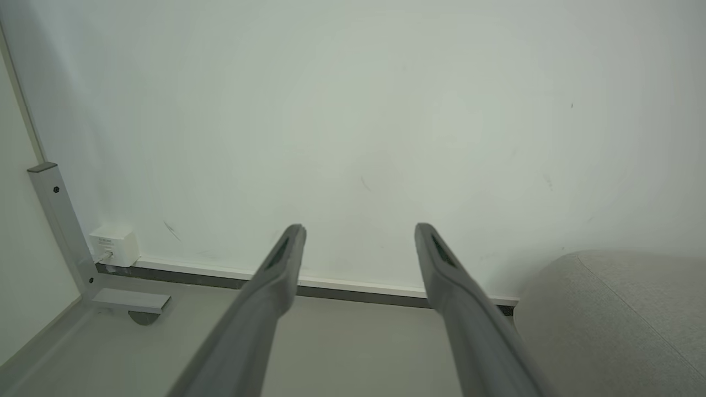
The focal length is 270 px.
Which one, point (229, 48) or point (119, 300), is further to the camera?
point (119, 300)

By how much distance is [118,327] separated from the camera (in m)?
0.61

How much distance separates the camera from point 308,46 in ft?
1.65

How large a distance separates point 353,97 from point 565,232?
2.091 feet

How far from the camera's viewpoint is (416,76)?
20.63 inches

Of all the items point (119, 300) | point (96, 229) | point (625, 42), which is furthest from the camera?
point (96, 229)

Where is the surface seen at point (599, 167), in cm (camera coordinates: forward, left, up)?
(60.2, -57.5, 9.9)

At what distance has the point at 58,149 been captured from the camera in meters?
0.59

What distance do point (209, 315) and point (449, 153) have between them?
2.322ft

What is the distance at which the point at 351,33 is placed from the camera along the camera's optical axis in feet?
1.62

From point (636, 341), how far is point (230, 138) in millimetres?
812

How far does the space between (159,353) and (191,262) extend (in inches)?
9.13

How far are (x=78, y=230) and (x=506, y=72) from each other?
0.93 m

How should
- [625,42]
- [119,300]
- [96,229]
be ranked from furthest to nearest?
[96,229]
[119,300]
[625,42]

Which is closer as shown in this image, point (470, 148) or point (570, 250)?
point (470, 148)

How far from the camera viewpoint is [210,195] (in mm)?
641

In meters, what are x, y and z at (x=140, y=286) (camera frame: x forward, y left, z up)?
(0.715, 0.578, -0.209)

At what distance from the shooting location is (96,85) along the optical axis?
533 mm

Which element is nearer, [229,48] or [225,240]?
[229,48]

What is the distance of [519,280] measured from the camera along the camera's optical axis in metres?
0.76

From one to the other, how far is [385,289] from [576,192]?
0.54m

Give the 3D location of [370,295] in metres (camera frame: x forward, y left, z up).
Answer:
(0.783, -0.052, -0.247)

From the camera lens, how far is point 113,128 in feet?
1.88
